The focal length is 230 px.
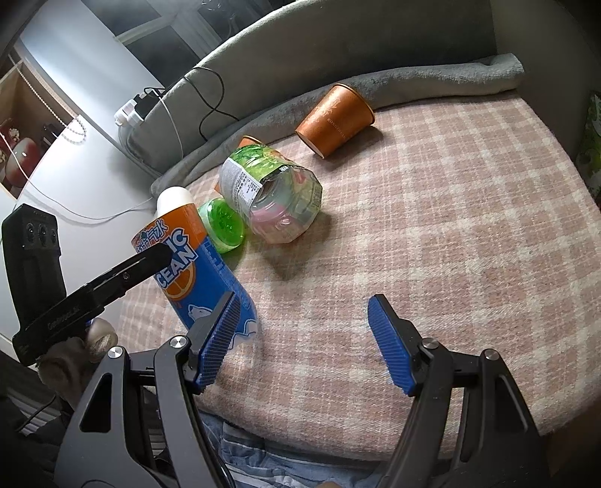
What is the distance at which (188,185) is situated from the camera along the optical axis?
492 mm

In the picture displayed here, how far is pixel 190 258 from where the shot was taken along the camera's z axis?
6.23 inches

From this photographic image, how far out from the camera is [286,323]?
7.81 inches

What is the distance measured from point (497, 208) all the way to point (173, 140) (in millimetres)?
606

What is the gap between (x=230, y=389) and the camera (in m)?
0.187

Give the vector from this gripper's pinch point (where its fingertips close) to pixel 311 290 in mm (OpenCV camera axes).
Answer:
(7, 11, 74)

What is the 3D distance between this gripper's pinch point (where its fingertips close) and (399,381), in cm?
7.3

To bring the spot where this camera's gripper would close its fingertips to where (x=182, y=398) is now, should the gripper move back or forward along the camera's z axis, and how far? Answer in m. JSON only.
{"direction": "back", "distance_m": 0.084}

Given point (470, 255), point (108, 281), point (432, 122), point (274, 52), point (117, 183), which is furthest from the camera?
point (117, 183)

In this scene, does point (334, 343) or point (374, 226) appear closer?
point (334, 343)

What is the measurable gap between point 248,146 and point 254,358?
8.76 inches

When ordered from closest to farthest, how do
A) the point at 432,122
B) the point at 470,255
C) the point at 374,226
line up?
the point at 470,255 < the point at 374,226 < the point at 432,122

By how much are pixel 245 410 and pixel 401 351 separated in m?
0.177

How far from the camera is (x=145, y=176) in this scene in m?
0.575

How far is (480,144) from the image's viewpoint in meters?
0.182

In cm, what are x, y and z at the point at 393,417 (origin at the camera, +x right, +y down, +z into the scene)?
(6.3, 12.6, 11.5)

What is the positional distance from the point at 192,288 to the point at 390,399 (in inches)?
6.60

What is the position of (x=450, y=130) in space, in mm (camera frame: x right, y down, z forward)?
(176, -127, 211)

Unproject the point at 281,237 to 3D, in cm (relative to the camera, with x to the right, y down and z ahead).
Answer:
(-2.0, 0.0, 22.9)

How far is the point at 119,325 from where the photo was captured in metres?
0.379

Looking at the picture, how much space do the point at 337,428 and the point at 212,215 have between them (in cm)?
24.4

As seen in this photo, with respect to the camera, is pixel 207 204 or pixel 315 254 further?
pixel 207 204

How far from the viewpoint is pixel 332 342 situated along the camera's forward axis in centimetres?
17.0

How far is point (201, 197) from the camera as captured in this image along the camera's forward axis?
419mm

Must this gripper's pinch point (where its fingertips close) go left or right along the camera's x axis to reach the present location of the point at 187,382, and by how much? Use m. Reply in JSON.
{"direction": "left", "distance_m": 0.037}

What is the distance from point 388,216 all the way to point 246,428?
0.249 metres

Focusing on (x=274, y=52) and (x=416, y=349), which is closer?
(x=416, y=349)
